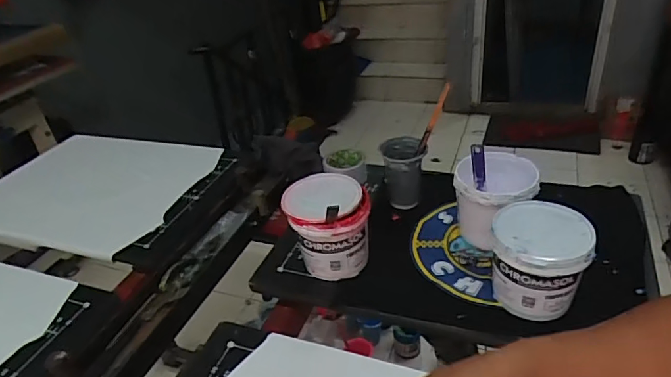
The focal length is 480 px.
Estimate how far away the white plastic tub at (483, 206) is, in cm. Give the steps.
Endpoints: (486, 150), (486, 250)
Actual size ≈ 16.4 cm
Size in the image = 250 − 150 = 100 px
Distance from the camera = focal length × actual size ÷ size in the image = 480 × 16.4 ÷ 100 = 78.7 cm
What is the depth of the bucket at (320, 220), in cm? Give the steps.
Endpoints: (325, 172), (325, 281)
Actual size ≈ 17.5 cm
Size in the image = 281 − 172 = 109 px
Distance from the camera = focal length × actual size ÷ size in the image = 480 × 17.5 ÷ 109 = 77.1 cm
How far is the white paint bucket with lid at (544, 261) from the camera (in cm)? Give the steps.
Endpoints: (544, 201), (544, 321)
Actual size ≈ 16.7 cm
Size in the image = 321 − 201 = 120 px
Distance from the camera = focal length × actual size ÷ size in the image = 480 × 16.7 ÷ 120 = 66.8 cm
